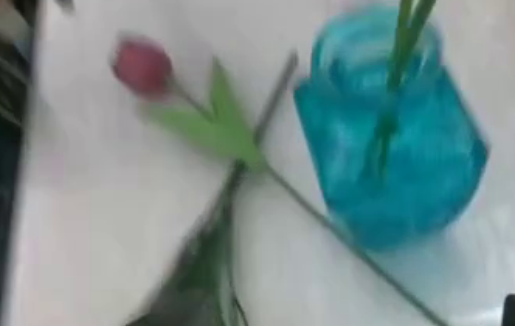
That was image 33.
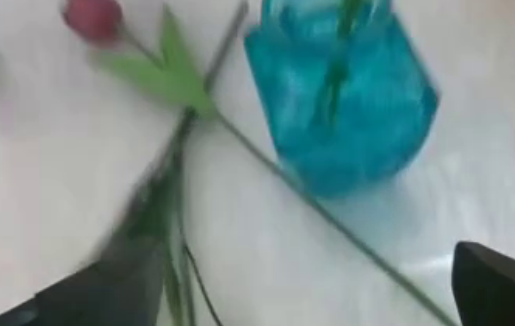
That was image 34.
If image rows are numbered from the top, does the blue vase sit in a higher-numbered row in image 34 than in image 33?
no
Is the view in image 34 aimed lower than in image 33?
yes
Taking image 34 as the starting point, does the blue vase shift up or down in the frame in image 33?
down
